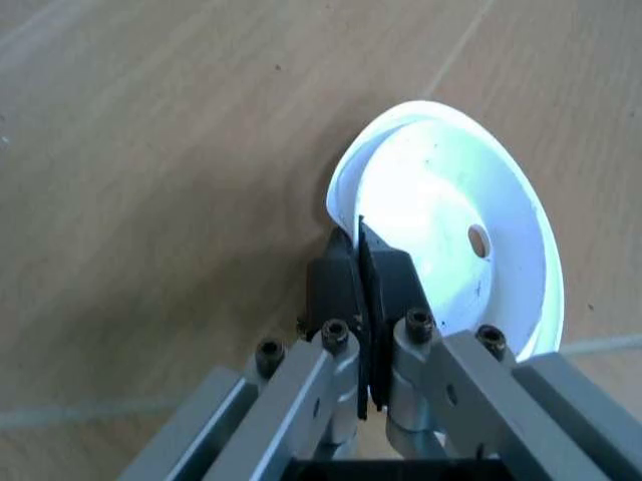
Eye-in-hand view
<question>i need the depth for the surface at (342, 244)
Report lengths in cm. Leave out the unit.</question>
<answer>12.9</answer>
